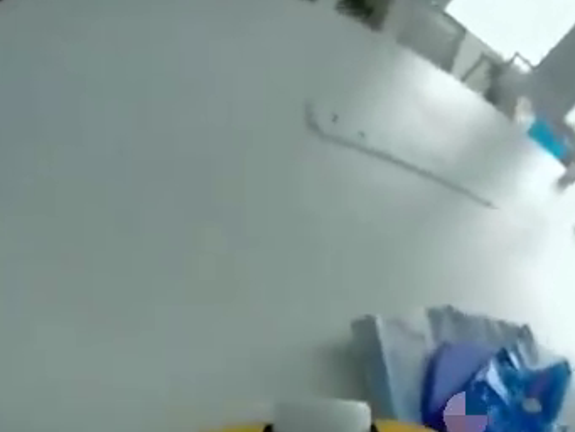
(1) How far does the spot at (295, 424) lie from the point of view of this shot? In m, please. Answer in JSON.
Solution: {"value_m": 0.096}
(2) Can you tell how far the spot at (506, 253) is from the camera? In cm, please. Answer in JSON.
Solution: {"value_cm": 37.5}
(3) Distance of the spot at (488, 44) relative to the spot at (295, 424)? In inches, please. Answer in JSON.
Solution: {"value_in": 152.4}
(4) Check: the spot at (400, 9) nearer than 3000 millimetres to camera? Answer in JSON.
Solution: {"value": true}
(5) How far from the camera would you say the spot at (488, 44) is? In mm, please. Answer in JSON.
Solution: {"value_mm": 2892}
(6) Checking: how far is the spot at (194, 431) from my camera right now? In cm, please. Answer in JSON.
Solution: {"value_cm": 13.7}
